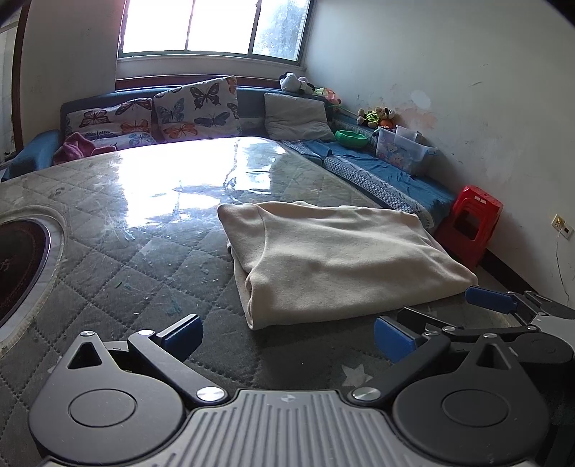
<question>If I'm looking through this camera, how far away is the spot at pixel [356, 160]? (Unit: m)</question>
<answer>1.688 m.</answer>
<question>If I'm looking through this camera, how far away is the spot at pixel [339, 303]? (Unit: m)</question>
<answer>0.209 m.</answer>
<question>If I'm looking through this camera, how far away is the spot at pixel [86, 254]? (Unit: m)</question>
<answer>0.218 m.</answer>
<question>If I'm looking through this camera, how far away is the spot at pixel [226, 366]? (Unit: m)</question>
<answer>0.167 m.</answer>
<question>If I'm looking through this camera, how far away is the spot at pixel [276, 59]? (Unit: m)</question>
<answer>2.374 m.</answer>
<question>If I'm looking through this camera, how far away is the spot at pixel [412, 152]? (Unit: m)</question>
<answer>1.641 m.</answer>
